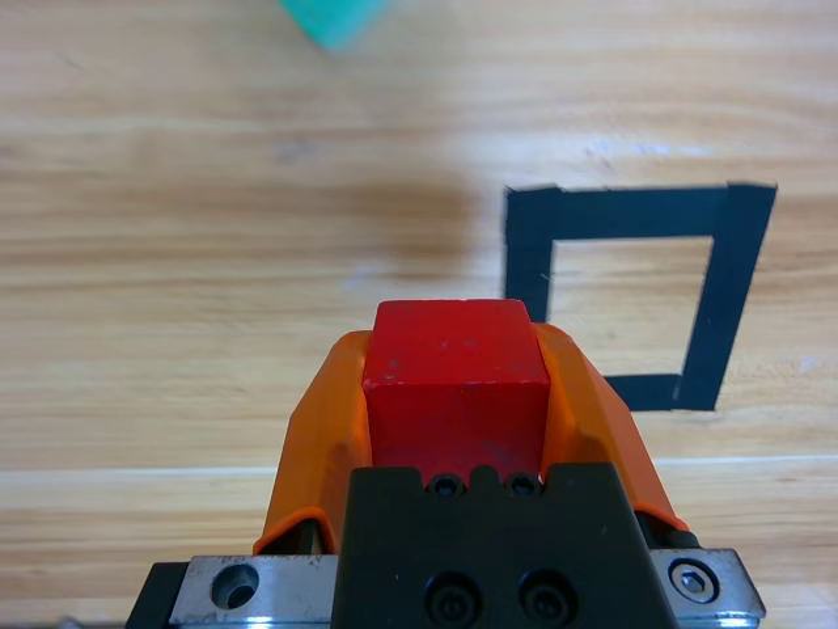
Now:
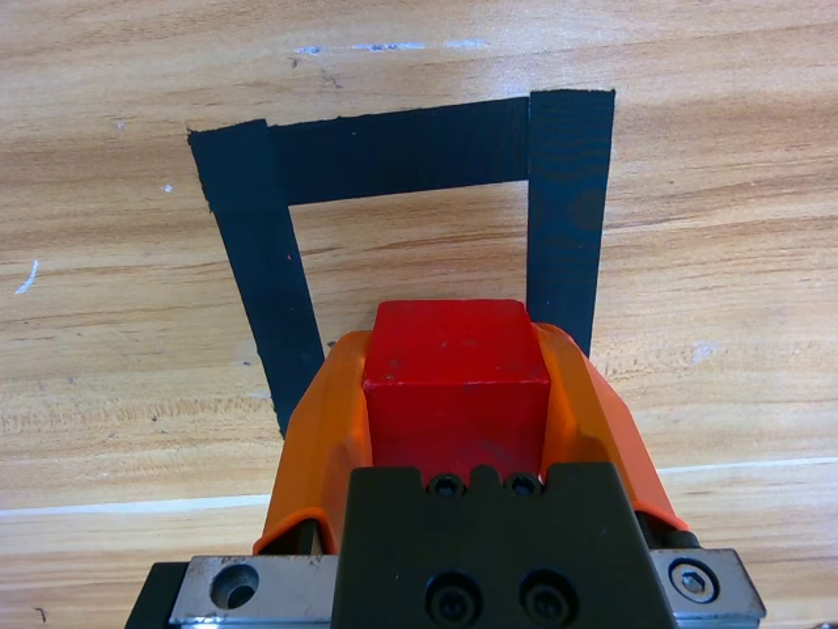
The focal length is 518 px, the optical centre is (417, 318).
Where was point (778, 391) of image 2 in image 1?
out of view
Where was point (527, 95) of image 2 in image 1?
[724, 184]
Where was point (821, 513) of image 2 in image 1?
out of view
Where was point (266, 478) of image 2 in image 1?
hidden
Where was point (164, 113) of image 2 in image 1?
[494, 175]
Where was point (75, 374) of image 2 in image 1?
hidden
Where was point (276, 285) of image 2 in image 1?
[529, 295]
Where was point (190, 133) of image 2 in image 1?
[507, 189]
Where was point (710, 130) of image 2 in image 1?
[831, 214]
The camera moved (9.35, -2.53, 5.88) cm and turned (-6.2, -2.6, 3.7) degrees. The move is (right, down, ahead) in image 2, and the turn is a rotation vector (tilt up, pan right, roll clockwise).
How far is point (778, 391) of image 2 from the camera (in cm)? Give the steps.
In image 1: out of view, so can't triangulate
Depth ≈ 16.7 cm
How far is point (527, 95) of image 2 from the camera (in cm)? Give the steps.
In image 1: (724, 184)
Lens distortion: small
Without the rotation = (724, 184) rotated by (6.2, 2.6, -3.7) degrees = (757, 95)
Disparity in x = 757 − 527 = 230 px
Pixels from centre = 757 − 417 = 340 px
Depth = (focal length × move right − pixels from centre × move ahead) / disparity = (518 × 9.35 − 340 × 5.88) / 230 = (4843.3 − 1999.2) / 230 = 2844.1 / 230 = 12.4 cm
